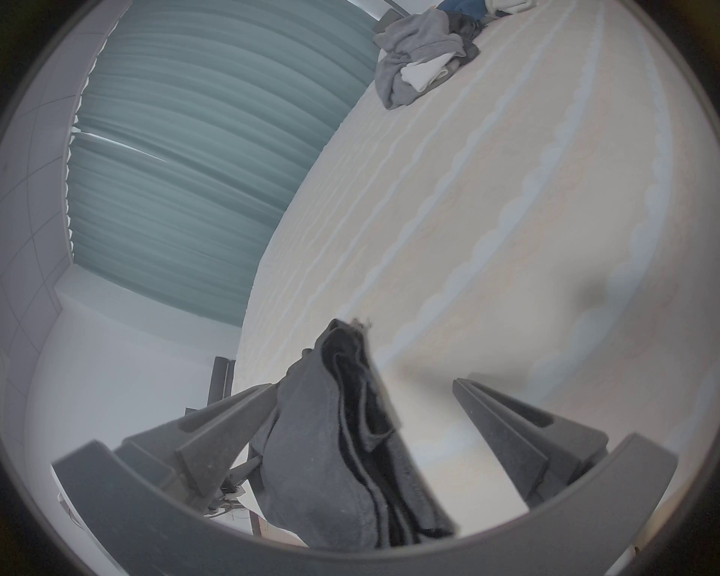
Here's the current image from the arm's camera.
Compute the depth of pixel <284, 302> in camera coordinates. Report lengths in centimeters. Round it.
43
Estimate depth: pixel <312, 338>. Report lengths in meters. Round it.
0.26
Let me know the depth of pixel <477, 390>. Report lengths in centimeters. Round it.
7
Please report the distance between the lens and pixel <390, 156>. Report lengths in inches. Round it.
10
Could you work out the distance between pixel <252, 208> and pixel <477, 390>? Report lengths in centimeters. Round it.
179
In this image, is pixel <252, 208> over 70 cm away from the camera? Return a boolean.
True
